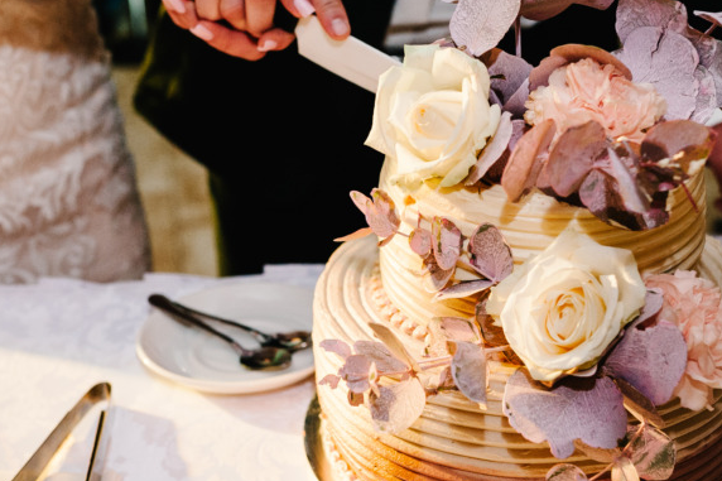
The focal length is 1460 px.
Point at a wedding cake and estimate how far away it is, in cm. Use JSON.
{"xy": [540, 284], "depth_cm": 83.6}
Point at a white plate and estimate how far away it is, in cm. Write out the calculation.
Position in the image: (218, 356)
Opposite edges: (140, 357), (309, 320)
Size in the image = √((309 - 140)² + (357 - 320)²) = 173 px
True size ≈ 13.8 cm
Depth = focal length × true size / size in the image = 1460 × 13.8 / 173 = 116.5 cm
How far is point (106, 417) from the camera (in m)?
1.07
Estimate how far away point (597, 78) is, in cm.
88.2
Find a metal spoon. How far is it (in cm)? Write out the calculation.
Position in the image: (259, 335)
Opposite edges: (150, 301), (309, 346)
Size in the image = √((309 - 150)² + (346 - 301)²) = 165 px
True size ≈ 13.1 cm
Depth = focal length × true size / size in the image = 1460 × 13.1 / 165 = 115.9 cm
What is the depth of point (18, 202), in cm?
147.2
